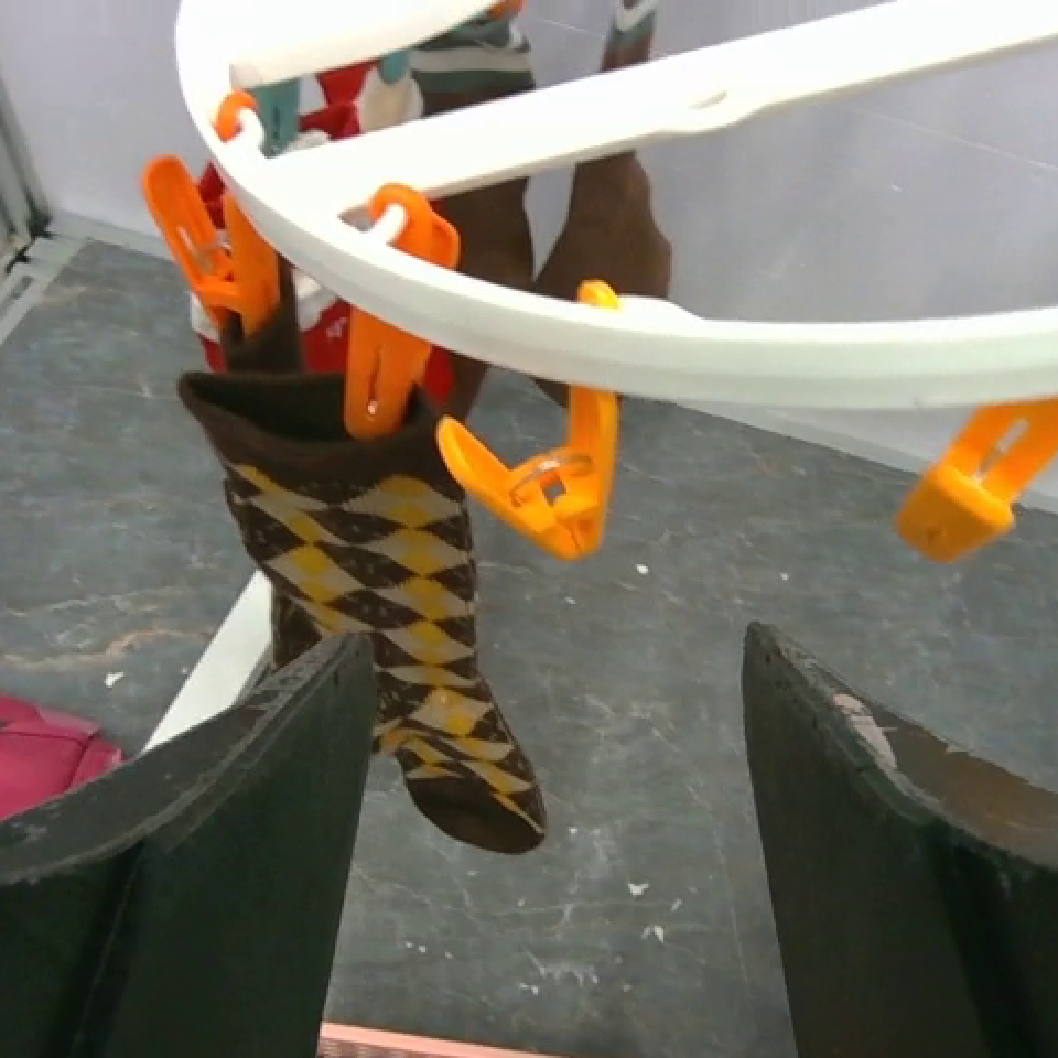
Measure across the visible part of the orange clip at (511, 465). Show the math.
Actual span ≈ 3.3 cm
Opposite edges: (445, 459), (611, 476)
Span in the image = √((611 - 445)² + (476 - 459)²) = 167 px
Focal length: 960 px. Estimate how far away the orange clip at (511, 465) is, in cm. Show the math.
Distance from the camera = focal length × actual span / span in the image = 960 × 3.3 / 167 = 19.0 cm
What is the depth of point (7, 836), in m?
0.075
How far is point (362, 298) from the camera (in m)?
0.176
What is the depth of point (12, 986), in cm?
5.2
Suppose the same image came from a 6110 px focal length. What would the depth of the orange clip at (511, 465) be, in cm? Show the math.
Distance from the camera = focal length × actual span / span in the image = 6110 × 3.3 / 167 = 120.7 cm
